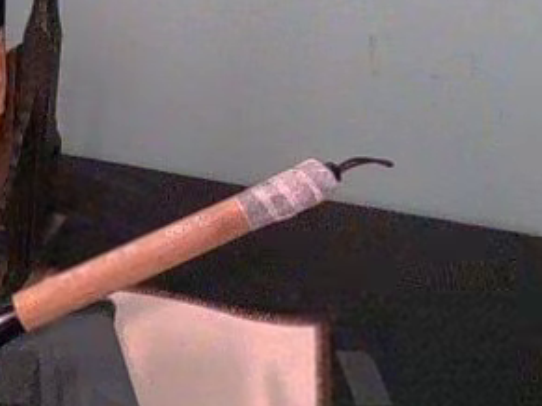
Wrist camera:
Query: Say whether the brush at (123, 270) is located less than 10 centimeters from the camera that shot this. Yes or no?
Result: No
